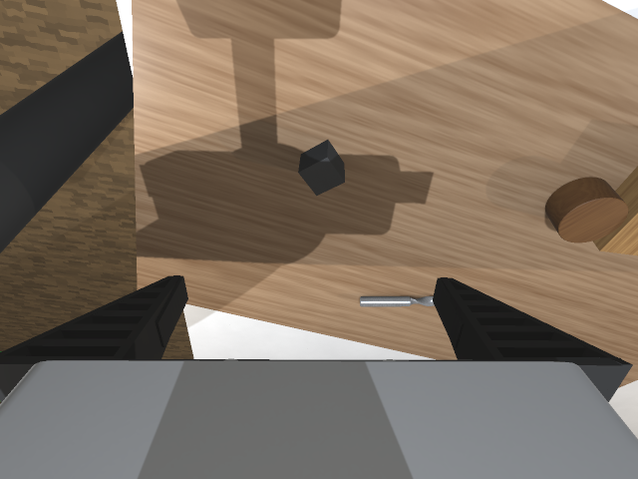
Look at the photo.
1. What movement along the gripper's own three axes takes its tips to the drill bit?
Shift 0.088 m to the right, 0.171 m down and 0.200 m forward.
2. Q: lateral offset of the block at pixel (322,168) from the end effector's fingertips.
Should be 0.007 m to the right.
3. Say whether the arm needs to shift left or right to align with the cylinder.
Right for the cylinder.
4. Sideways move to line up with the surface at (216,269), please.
Probably 0.102 m to the left.
